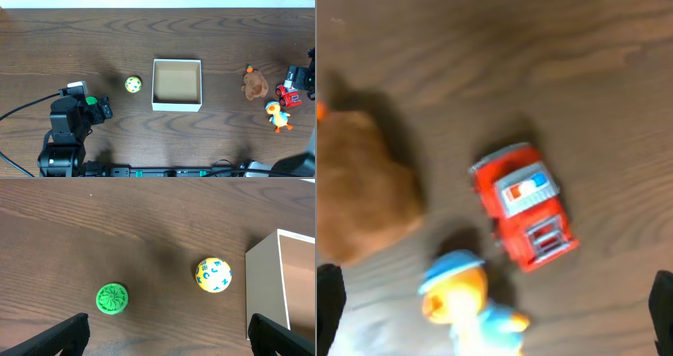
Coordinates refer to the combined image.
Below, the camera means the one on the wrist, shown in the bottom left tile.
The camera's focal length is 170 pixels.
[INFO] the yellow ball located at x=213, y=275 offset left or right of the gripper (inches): 3 right
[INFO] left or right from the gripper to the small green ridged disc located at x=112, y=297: left
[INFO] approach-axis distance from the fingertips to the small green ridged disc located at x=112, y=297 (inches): 6
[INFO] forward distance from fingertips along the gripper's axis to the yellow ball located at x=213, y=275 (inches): 7
